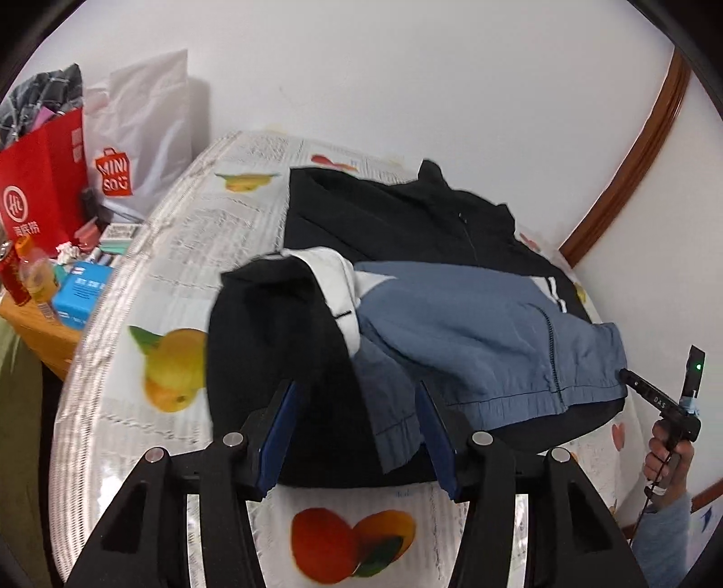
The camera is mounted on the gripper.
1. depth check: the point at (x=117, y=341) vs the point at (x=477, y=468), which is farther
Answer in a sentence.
When the point at (x=117, y=341) and the point at (x=477, y=468) are compared by camera distance, the farther is the point at (x=117, y=341).
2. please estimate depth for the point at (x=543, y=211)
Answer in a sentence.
The point at (x=543, y=211) lies at roughly 556 millimeters from the camera.
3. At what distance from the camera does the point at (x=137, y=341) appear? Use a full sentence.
The camera's distance to the point at (x=137, y=341) comes out to 149 millimeters.
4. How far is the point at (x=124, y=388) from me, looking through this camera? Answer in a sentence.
From where the picture was taken, the point at (x=124, y=388) is about 127 millimeters away.
